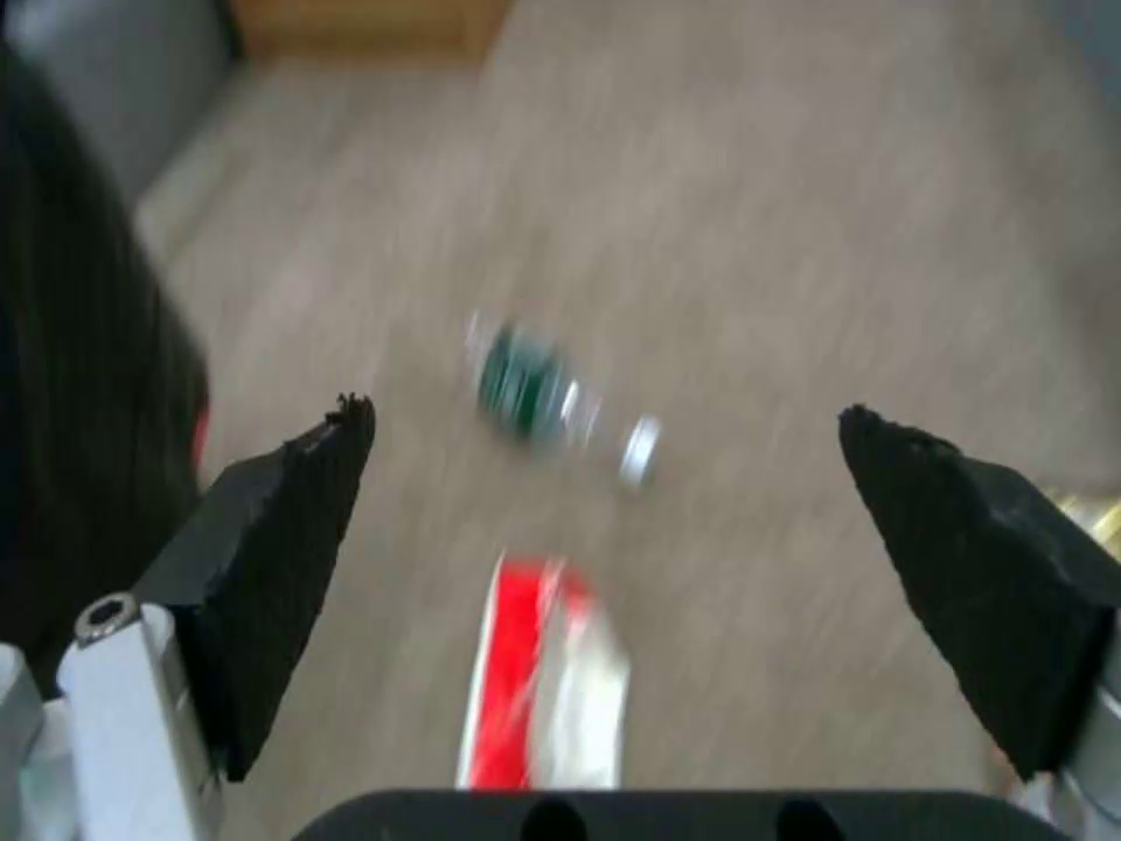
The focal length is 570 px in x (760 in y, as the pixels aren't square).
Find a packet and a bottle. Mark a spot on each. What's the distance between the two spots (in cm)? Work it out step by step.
Packet: pixel (537, 679), depth ≈ 35.6 cm
Bottle: pixel (527, 387), depth ≈ 44.9 cm
Gap in the image plane ≈ 14.3 cm
Depth gap = 44.9 − 35.6 = 9.3 cm
Distance = √(gap in the image plane² + depth gap²) = √(14.3² + 9.3²) = 17.1 cm
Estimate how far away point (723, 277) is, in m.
0.554
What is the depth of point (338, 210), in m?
0.678
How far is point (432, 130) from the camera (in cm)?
75.1
